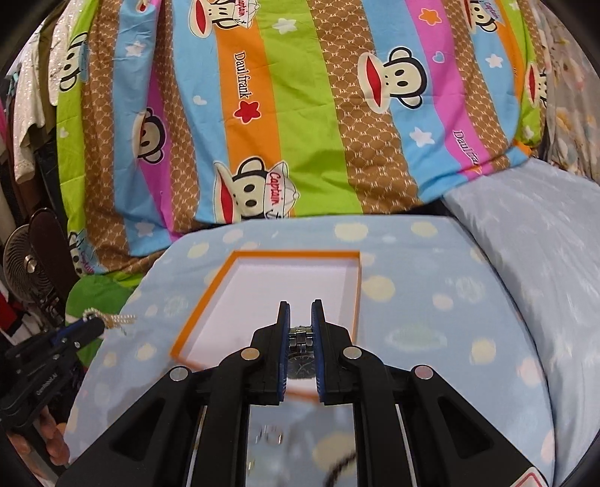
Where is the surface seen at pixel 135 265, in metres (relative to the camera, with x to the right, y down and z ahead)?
(-0.492, 0.040, 0.563)

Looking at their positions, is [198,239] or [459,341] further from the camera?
[198,239]

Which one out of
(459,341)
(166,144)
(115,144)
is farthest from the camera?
(166,144)

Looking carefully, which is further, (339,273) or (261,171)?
(261,171)

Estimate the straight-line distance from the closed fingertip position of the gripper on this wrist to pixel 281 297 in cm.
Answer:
19.6

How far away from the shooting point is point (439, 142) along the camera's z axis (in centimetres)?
45.7

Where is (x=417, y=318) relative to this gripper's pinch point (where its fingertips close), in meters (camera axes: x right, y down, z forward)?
(0.140, 0.044, 0.121)

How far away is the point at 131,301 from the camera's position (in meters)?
0.366

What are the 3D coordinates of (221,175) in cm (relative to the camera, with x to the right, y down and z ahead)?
(-19.8, -19.0, 52.6)

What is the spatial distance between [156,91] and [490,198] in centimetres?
94.2

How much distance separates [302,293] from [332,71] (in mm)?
539

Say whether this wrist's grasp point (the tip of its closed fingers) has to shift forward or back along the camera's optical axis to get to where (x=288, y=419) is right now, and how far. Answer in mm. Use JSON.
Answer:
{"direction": "forward", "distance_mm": 57}

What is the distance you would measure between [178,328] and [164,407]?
0.985 ft

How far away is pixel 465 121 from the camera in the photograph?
1.468 feet

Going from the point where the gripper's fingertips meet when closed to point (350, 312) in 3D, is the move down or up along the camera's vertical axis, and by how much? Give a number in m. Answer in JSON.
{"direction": "down", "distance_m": 0.038}

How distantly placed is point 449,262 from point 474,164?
1.056 feet

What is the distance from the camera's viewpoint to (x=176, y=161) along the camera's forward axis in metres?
0.585

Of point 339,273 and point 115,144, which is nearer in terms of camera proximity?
point 339,273

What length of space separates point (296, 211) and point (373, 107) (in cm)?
33.3

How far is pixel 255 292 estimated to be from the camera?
0.336 meters

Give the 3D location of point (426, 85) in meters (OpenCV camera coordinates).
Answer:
(0.330, -0.439, 0.427)

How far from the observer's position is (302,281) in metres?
0.337

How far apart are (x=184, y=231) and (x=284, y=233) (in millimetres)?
338

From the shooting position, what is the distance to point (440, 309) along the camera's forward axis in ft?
0.822

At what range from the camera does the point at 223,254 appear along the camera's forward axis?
0.429 metres

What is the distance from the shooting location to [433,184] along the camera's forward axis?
427 millimetres

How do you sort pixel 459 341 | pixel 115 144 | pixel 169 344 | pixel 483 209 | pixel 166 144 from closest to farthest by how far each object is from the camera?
pixel 459 341 → pixel 169 344 → pixel 483 209 → pixel 115 144 → pixel 166 144
